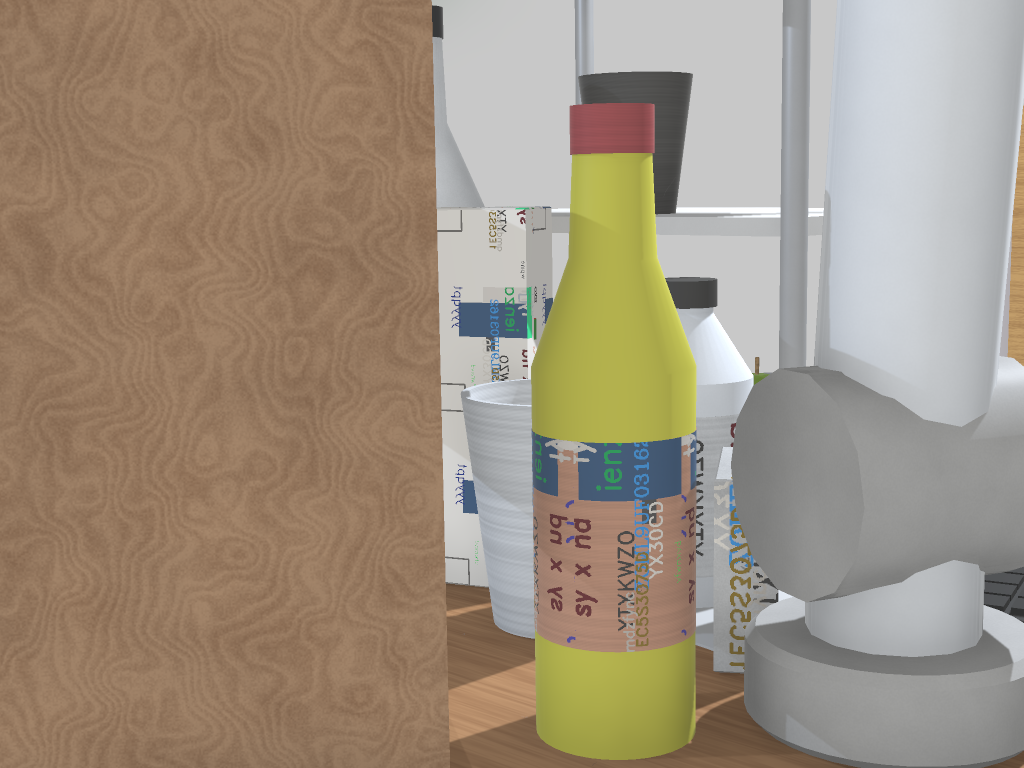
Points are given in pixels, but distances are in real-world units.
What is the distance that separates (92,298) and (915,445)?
27.1 cm

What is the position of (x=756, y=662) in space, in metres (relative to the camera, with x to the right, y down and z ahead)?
(0.090, 0.103, 0.515)

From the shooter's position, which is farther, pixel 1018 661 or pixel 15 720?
pixel 1018 661

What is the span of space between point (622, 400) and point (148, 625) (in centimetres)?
17.2

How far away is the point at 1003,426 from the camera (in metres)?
0.490

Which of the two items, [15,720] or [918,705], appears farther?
[918,705]

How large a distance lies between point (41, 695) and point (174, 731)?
1.65 inches

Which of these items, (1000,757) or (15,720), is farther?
(1000,757)

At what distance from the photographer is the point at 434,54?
782mm

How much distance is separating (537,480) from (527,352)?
7.27 inches

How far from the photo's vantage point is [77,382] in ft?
1.375

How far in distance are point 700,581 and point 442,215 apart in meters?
0.218

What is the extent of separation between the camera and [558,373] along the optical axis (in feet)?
1.602

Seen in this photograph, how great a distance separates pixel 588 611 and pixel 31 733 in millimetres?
188

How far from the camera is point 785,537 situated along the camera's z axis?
0.508 meters

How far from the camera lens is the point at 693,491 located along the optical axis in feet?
1.654

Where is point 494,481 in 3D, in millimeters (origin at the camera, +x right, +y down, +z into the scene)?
(-8, 43, 620)

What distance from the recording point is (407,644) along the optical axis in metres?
0.452

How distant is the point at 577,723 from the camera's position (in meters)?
0.502

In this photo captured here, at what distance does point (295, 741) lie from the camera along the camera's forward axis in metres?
0.448

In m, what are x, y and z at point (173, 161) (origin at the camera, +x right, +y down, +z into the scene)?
(-0.101, -0.066, 0.416)
